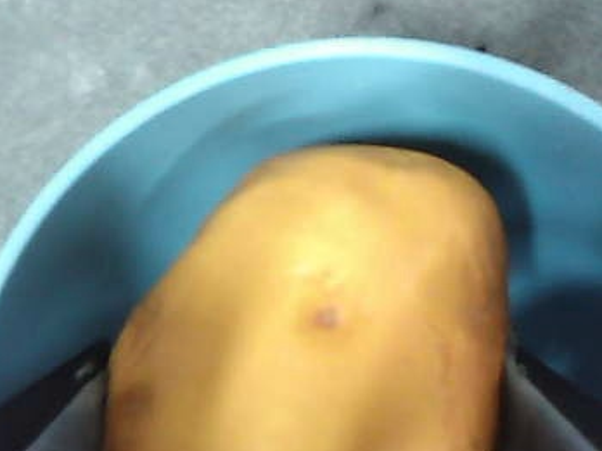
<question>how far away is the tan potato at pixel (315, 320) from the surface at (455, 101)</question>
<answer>Roughly 4.4 cm.</answer>
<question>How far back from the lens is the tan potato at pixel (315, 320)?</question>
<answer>Roughly 10.1 cm.</answer>
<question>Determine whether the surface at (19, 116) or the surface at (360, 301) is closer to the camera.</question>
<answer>The surface at (360, 301).</answer>
